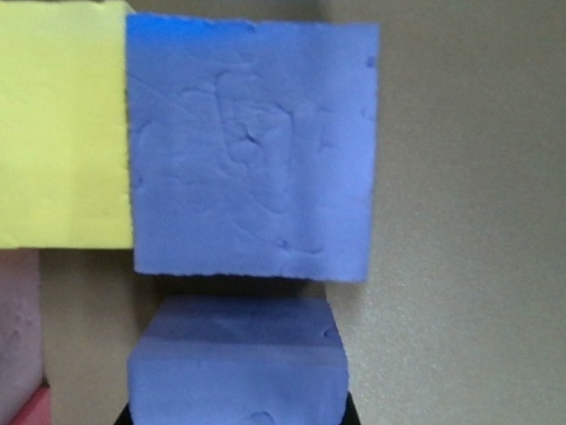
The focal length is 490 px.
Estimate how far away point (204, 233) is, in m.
0.120
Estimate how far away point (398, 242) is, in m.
0.182
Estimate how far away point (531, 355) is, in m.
0.189
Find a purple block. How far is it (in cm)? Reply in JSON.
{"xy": [252, 116], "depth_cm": 11.6}
